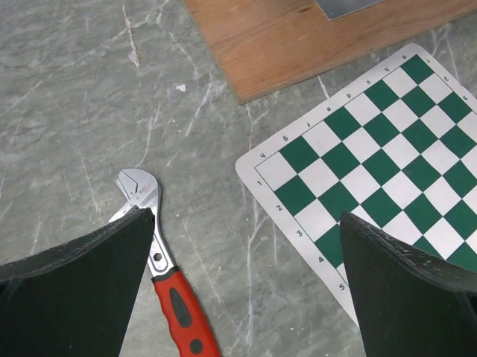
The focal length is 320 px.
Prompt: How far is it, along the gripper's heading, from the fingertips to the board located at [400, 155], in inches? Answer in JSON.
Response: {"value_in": 8.0}

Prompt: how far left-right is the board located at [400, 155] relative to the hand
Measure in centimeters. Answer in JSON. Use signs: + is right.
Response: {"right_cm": 18.5}

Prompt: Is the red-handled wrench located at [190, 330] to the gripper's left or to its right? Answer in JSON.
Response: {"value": "left"}

